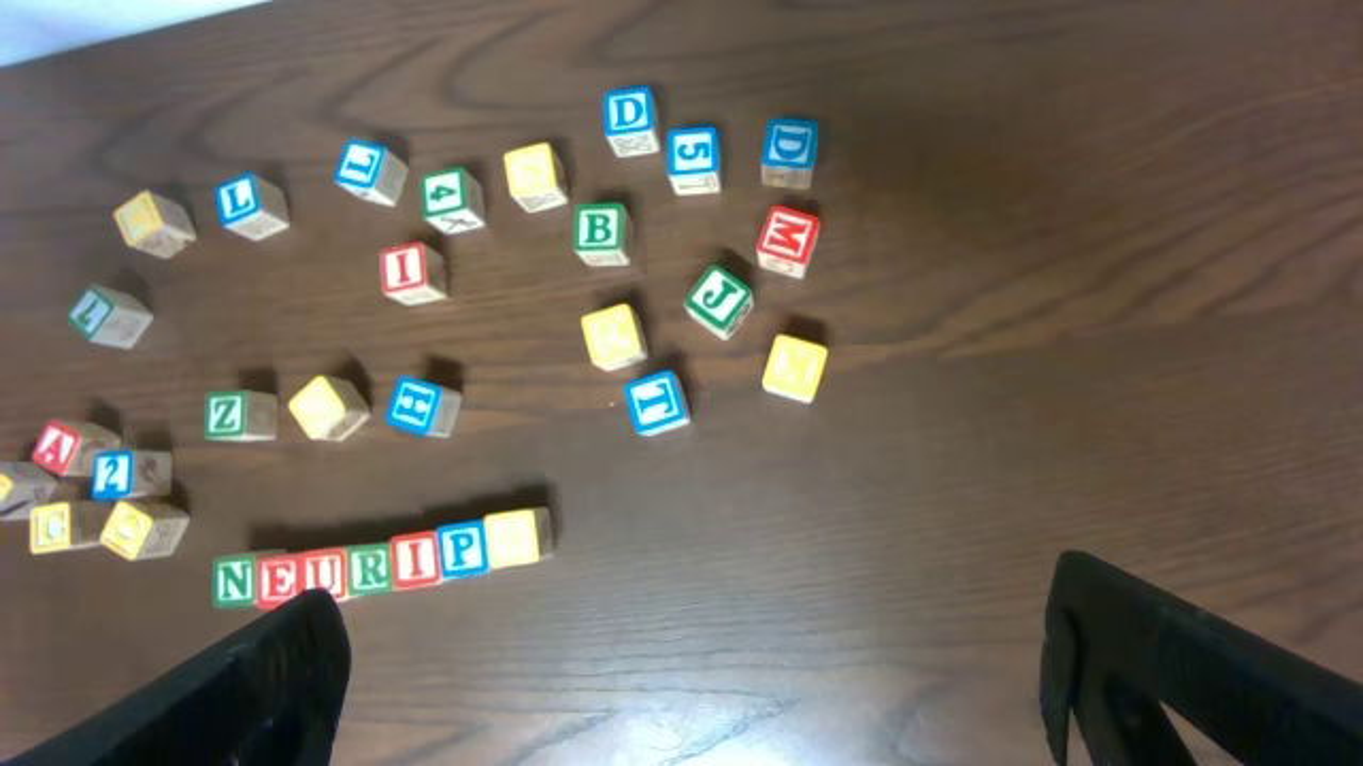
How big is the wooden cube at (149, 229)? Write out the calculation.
Actual size ≈ 4.2 cm
Edge pixels: (128, 245), (179, 207)
Size in pixels = √((179 − 128)² + (245 − 207)²) = 64 px
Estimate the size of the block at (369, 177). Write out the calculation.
Actual size ≈ 3.8 cm
Edge pixels: (362, 199), (381, 145)
Size in pixels = √((381 − 362)² + (199 − 145)²) = 57 px
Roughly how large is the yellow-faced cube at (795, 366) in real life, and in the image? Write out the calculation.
Actual size ≈ 3.4 cm
Edge pixels: (785, 397), (804, 340)
Size in pixels = √((804 − 785)² + (397 − 340)²) = 60 px
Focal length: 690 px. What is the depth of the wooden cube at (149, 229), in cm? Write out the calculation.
Depth = focal length × actual size / size in pixels = 690 × 4.2 / 64 = 45.3 cm
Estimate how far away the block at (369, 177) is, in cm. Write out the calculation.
Depth = focal length × actual size / size in pixels = 690 × 3.8 / 57 = 46.0 cm
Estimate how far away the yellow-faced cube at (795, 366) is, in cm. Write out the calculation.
Depth = focal length × actual size / size in pixels = 690 × 3.4 / 60 = 39.1 cm
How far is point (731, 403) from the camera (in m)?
0.424
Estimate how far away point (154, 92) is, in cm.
52.4
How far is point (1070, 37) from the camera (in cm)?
42.5
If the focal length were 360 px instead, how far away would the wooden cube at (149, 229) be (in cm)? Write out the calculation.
Depth = focal length × actual size / size in pixels = 360 × 4.2 / 64 = 23.6 cm
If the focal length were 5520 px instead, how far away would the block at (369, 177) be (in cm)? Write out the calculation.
Depth = focal length × actual size / size in pixels = 5520 × 3.8 / 57 = 368.0 cm
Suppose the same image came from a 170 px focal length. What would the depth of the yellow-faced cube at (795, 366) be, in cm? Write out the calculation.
Depth = focal length × actual size / size in pixels = 170 × 3.4 / 60 = 9.6 cm
